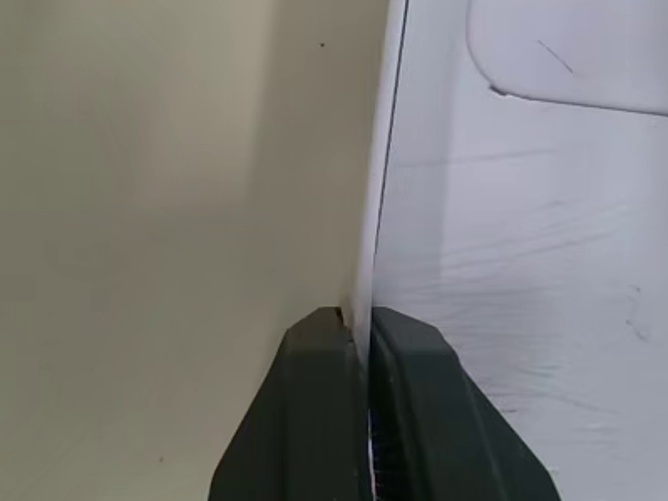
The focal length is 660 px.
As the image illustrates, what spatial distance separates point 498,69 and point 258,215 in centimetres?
4.5

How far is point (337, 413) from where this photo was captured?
0.227 feet

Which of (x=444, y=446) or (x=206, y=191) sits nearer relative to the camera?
(x=444, y=446)

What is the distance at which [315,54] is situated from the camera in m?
0.112

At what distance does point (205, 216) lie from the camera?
112mm

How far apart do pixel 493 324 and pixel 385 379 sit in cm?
3.6

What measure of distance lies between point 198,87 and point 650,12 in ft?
0.245

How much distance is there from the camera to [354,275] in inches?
4.22

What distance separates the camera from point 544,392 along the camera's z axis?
0.106 metres

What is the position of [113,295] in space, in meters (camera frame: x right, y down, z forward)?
(-0.039, 0.008, 0.113)

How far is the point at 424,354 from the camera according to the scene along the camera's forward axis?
78mm

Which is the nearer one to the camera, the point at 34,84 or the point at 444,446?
the point at 444,446

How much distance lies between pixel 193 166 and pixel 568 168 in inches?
2.42

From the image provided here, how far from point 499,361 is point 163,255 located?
0.192 feet

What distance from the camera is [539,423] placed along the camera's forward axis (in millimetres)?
105

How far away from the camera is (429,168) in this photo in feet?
0.351

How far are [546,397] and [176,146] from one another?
7.4 centimetres

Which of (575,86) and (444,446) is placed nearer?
(444,446)

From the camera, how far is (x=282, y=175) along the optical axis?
111 mm

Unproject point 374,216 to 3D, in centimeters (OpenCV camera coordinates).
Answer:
(0.6, -0.5, 10.8)

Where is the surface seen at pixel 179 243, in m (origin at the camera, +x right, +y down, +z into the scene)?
(-0.027, -0.001, 0.113)
